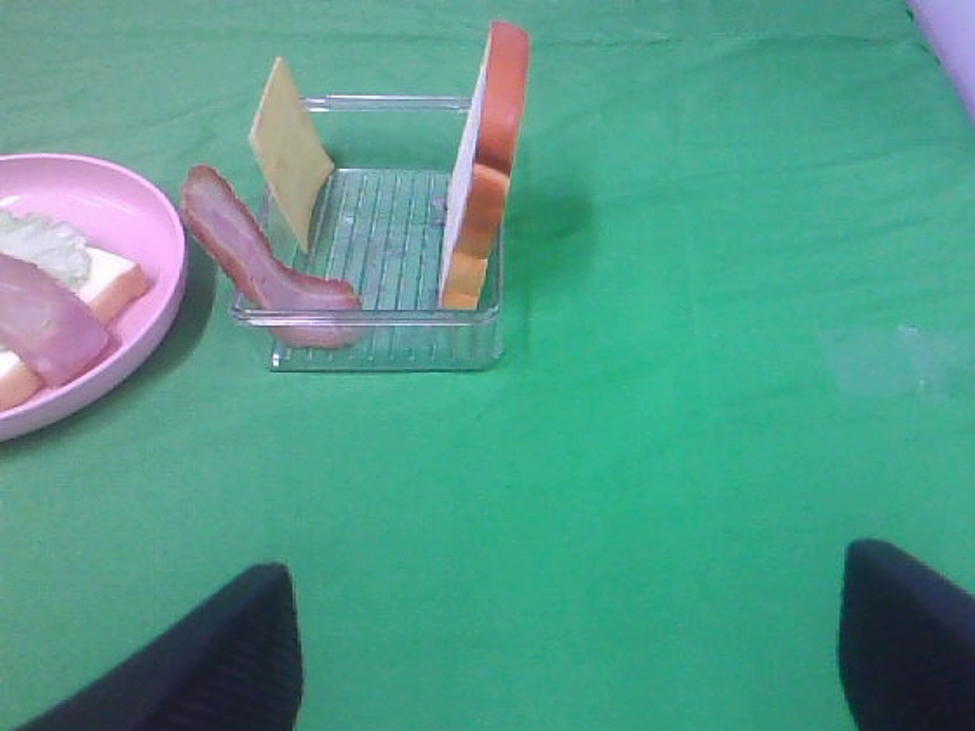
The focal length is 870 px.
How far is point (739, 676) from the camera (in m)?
0.363
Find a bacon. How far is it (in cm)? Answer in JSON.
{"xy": [47, 326], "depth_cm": 43.9}
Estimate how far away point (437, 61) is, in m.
0.654
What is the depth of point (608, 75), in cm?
64.9
